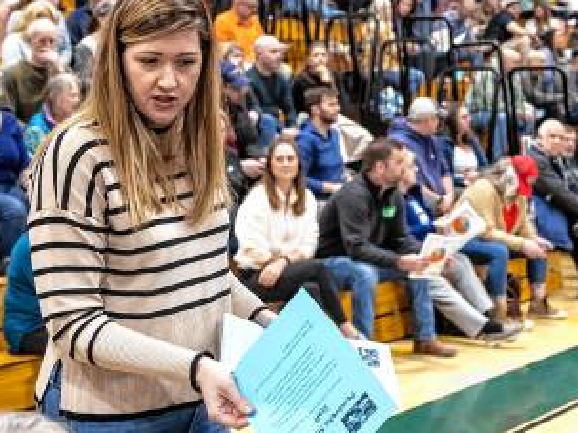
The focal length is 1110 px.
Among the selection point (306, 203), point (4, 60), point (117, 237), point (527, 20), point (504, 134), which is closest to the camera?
point (117, 237)

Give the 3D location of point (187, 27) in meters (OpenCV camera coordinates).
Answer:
(-0.14, -0.27, 1.63)

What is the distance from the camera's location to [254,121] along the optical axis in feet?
23.9

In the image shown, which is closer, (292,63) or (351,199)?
(351,199)

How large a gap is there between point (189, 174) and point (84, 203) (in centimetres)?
18

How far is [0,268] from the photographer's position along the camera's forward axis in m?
5.42

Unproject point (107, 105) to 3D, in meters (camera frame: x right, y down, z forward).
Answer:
(-0.26, -0.16, 1.66)

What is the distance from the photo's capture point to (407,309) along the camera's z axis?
6452mm

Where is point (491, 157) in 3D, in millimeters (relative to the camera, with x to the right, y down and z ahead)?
(1660, -486, 8962)

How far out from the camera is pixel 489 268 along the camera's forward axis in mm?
6631

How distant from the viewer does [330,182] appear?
7.04 meters

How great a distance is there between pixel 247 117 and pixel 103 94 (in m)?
5.55

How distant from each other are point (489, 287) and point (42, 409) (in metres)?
5.08

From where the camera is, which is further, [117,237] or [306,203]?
[306,203]

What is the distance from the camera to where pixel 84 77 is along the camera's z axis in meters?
6.68

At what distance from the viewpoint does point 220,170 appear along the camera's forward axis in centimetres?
177

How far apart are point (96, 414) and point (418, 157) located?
222 inches

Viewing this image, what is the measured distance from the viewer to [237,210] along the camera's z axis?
20.1 feet

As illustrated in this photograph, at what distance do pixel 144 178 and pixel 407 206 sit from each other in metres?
4.90

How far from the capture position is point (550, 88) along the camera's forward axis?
9949mm

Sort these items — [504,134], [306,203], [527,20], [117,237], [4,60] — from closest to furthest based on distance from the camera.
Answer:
[117,237] → [306,203] → [4,60] → [504,134] → [527,20]

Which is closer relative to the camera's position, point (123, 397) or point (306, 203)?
point (123, 397)

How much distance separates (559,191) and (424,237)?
150cm
